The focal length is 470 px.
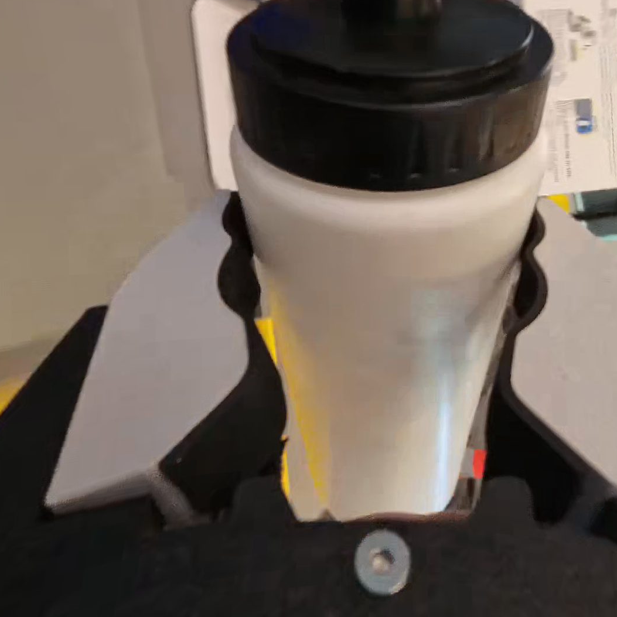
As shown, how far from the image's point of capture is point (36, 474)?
71 mm

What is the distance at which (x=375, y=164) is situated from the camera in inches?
2.91

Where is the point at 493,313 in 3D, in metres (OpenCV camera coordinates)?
(0.046, 0.001, 0.111)

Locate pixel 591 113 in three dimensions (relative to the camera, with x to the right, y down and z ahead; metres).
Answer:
(0.287, -0.197, 0.412)

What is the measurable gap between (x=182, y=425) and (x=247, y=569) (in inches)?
0.95

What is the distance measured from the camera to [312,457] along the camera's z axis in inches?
6.51

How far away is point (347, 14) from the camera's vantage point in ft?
0.254

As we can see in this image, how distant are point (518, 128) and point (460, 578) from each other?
0.216 ft

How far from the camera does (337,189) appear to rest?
8.1 centimetres

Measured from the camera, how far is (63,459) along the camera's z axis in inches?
2.85

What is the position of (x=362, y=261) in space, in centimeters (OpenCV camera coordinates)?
(1.1, -1.0, 8.8)

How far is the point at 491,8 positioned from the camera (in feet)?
0.254

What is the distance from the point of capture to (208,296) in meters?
0.093

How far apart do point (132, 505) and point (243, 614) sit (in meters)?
0.022

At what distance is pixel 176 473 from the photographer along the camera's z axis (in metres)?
0.069
